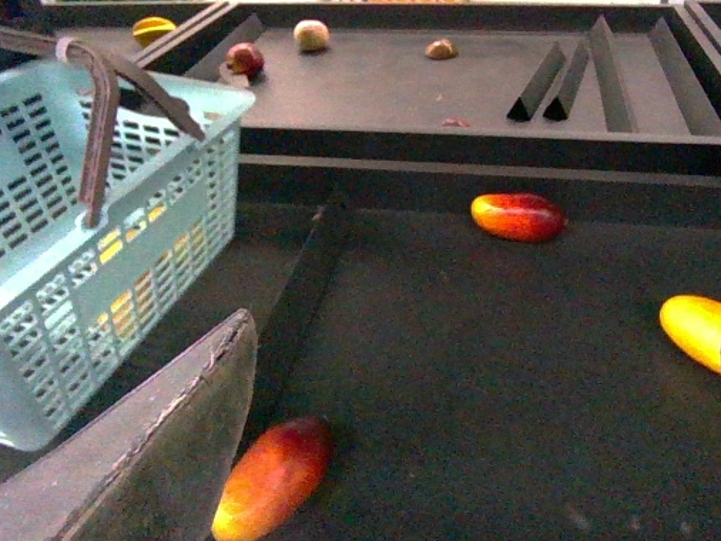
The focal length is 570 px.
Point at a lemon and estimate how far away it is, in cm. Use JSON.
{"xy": [696, 322], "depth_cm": 57.9}
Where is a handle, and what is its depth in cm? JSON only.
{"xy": [104, 66], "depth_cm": 41.1}
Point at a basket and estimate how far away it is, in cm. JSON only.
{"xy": [79, 292], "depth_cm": 44.1}
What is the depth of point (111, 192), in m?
0.450
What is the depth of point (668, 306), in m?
0.613
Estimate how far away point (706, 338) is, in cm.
56.6
